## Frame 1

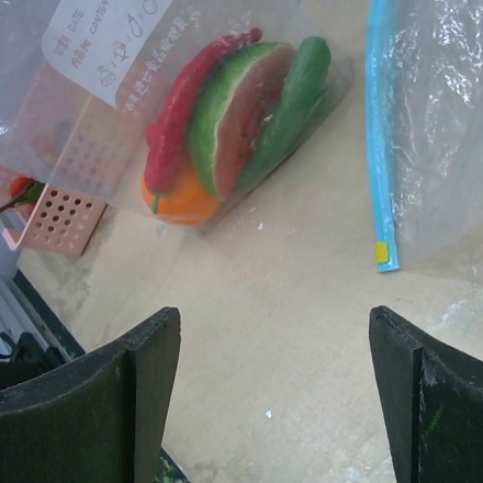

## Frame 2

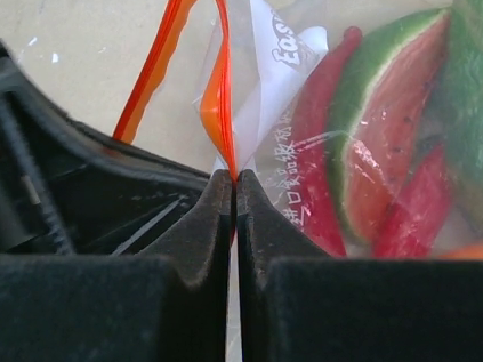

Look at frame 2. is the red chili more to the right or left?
right
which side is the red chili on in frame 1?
left
